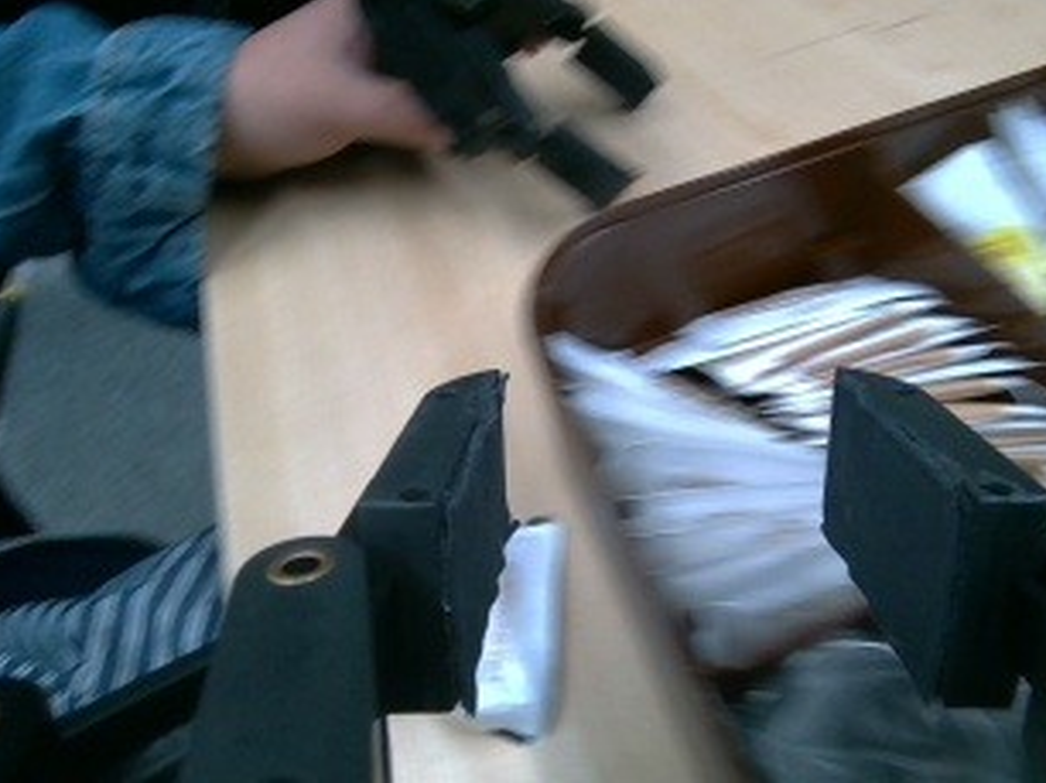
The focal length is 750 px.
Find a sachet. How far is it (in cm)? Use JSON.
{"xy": [524, 630], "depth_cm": 19.9}
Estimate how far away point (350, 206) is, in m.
0.334
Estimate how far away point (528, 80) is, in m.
0.389
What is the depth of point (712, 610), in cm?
15.4
